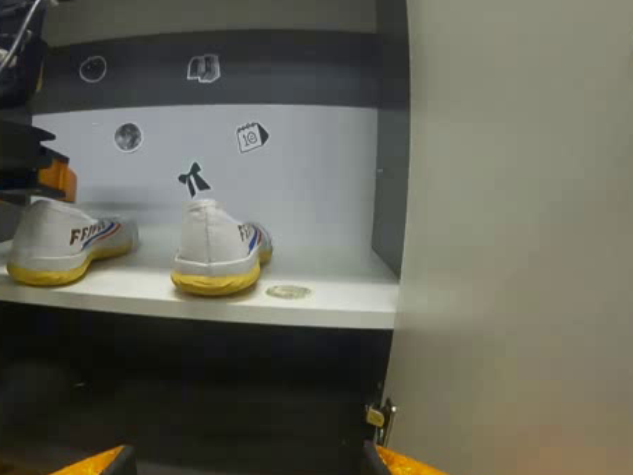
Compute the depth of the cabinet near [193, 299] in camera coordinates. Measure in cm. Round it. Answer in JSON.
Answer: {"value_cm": 31}
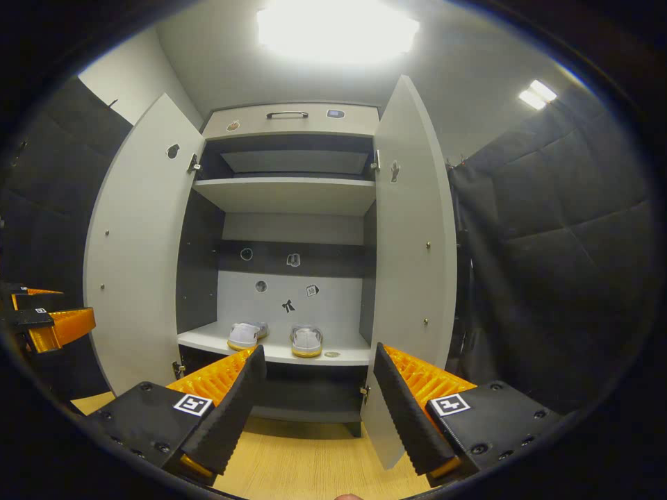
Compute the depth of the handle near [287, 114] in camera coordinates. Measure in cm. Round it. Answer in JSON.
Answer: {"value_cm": 53}
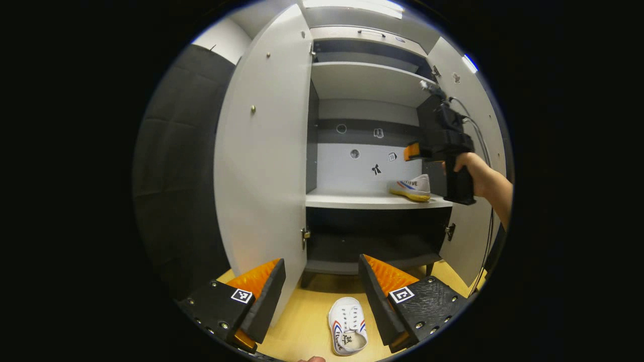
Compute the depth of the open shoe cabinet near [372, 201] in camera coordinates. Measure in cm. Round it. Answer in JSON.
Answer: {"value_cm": 37}
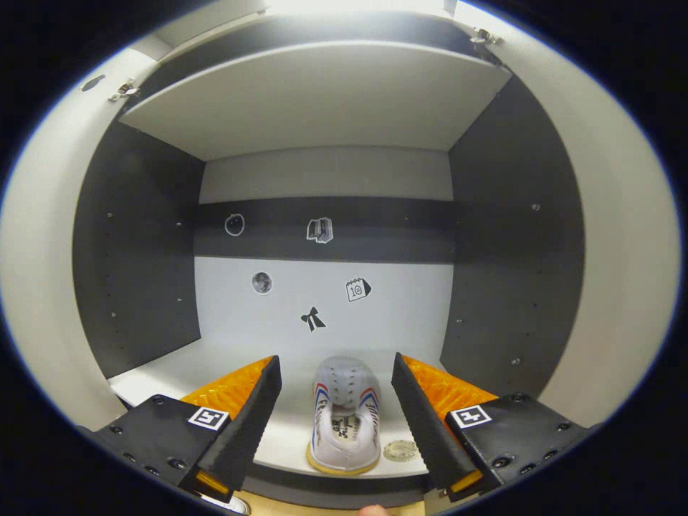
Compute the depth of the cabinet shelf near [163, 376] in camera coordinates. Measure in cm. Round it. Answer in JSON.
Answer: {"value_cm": 22}
